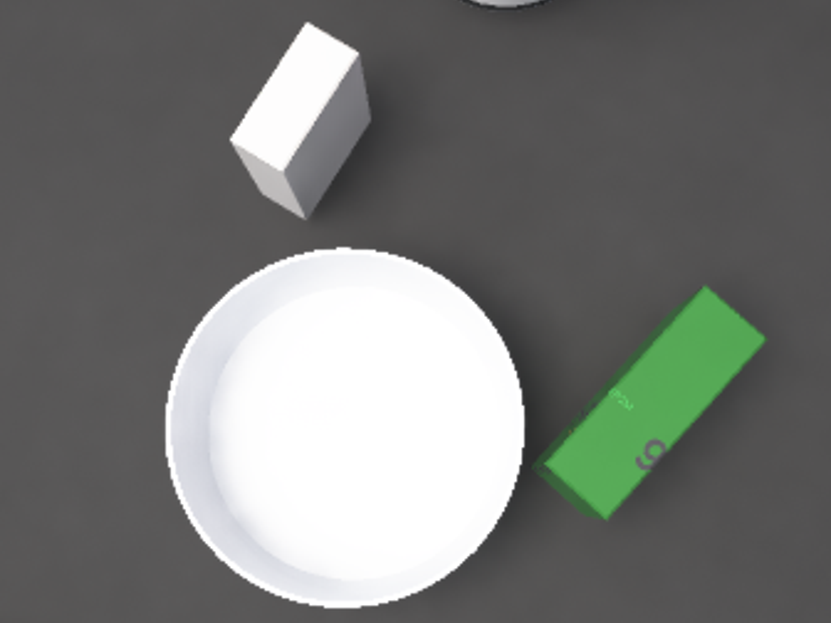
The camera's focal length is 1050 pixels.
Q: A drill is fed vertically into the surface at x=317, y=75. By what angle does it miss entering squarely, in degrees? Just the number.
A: 0
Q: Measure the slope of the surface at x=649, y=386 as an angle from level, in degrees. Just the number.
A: 0
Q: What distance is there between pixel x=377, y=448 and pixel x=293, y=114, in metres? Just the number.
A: 0.11
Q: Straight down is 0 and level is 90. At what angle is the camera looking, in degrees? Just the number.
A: 10
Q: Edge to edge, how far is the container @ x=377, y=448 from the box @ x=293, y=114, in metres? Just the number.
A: 0.02
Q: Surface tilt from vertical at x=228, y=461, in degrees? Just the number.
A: 90
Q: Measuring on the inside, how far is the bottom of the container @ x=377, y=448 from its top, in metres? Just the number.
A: 0.04
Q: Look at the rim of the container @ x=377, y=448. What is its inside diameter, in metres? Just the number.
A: 0.10
